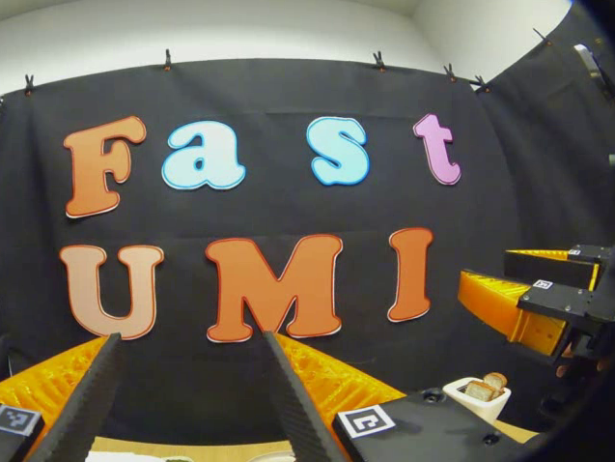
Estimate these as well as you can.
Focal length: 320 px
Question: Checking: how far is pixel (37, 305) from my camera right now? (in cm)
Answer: Depth: 66.3 centimeters.

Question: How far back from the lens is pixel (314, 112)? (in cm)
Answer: 85.6 centimeters from the camera.

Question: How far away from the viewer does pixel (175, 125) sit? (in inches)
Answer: Roughly 31.1 inches.

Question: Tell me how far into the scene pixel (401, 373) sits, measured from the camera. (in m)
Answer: Maybe 0.735 meters.

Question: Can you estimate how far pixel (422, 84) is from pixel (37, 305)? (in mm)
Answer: I get 1547 millimeters.

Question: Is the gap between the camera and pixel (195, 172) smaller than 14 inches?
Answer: no

